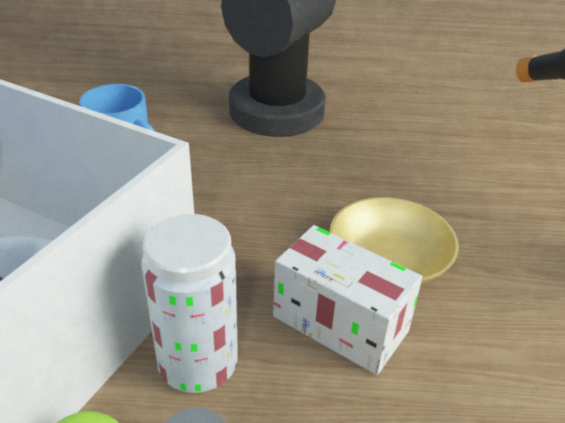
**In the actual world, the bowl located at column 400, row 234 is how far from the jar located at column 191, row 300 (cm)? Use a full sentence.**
The vector from the bowl located at column 400, row 234 to the jar located at column 191, row 300 has a length of 32.2 cm.

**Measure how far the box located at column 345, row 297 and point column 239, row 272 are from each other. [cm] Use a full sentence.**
The direct distance between the box located at column 345, row 297 and point column 239, row 272 works out to 16.2 cm.

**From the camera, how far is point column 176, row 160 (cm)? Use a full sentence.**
Point column 176, row 160 is at a depth of 51.6 cm.

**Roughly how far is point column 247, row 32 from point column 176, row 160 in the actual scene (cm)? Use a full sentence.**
A string stretched from point column 247, row 32 to point column 176, row 160 would measure 33.3 cm.

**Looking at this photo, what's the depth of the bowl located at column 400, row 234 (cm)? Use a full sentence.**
Looking through the camera, the bowl located at column 400, row 234 is about 69.1 cm away.

